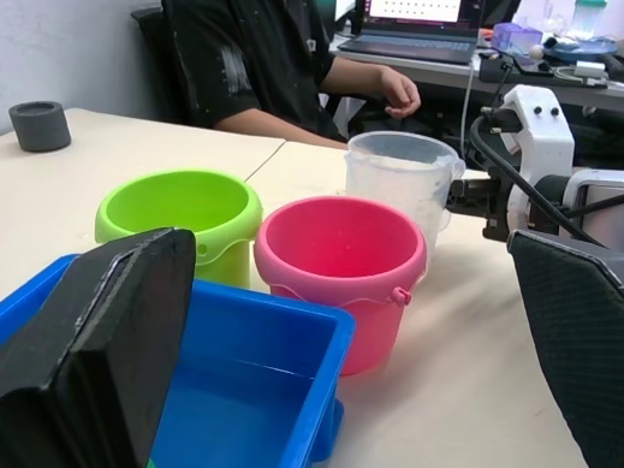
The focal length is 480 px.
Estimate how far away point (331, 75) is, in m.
1.05
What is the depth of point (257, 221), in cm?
35.4
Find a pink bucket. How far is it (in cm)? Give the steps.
Pixel: (349, 253)
Endpoints: (296, 202), (399, 323)
Apparent size = sqrt((399 - 296)^2 + (323 - 202)^2) = 159 px
Actual size: about 11.9 cm
Depth = focal length * actual size / apparent size = 480 * 11.9 / 159 = 35.9 cm
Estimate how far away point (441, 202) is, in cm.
39.7
